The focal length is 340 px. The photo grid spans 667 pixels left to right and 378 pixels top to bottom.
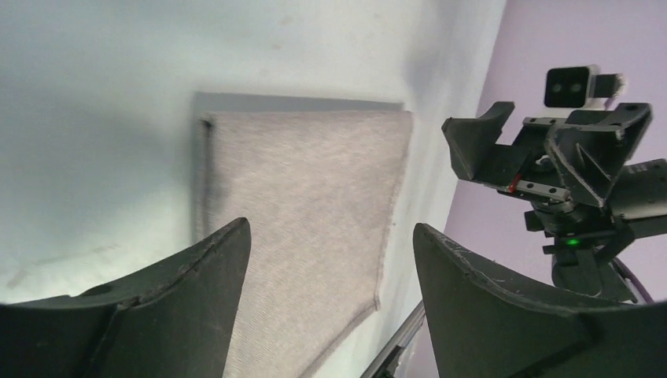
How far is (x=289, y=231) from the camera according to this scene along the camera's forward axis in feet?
0.739

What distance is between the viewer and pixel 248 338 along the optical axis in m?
0.218

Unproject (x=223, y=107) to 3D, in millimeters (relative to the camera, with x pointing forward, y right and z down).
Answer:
(157, -52, -39)

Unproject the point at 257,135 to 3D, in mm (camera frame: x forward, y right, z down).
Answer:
(175, -40, -29)

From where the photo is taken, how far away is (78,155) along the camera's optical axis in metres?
0.112

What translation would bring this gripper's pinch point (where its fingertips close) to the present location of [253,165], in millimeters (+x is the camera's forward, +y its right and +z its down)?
(29, -41, -31)

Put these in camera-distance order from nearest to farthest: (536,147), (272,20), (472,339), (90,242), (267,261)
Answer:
(472,339) → (90,242) → (272,20) → (267,261) → (536,147)

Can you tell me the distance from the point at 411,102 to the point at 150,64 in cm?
28.8

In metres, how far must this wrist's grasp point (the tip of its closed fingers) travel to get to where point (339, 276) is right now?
0.183

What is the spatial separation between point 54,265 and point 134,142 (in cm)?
5.0

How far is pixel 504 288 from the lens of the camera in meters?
0.077

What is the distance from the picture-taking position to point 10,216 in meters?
0.102

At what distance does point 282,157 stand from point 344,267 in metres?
0.163

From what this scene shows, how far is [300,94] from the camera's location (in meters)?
0.202

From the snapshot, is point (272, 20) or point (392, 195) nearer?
point (272, 20)

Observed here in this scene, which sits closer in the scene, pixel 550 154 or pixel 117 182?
pixel 117 182

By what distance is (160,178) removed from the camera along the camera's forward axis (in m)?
0.139

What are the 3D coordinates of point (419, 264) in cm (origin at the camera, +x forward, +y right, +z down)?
(13.9, 3.5, 3.1)

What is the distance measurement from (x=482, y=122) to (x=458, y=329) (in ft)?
0.908

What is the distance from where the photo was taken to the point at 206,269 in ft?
0.323

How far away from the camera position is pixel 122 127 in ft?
0.398

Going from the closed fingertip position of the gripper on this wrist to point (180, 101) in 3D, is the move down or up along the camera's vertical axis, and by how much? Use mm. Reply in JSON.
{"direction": "up", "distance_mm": 54}

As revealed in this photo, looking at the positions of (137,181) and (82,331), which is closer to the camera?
(82,331)

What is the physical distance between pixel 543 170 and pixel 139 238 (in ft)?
1.116

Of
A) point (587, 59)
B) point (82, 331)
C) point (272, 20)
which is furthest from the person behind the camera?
point (587, 59)

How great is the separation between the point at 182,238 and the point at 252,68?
8.8 cm

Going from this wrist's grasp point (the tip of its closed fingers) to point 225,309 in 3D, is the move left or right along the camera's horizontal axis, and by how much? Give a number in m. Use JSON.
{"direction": "left", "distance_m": 0.036}
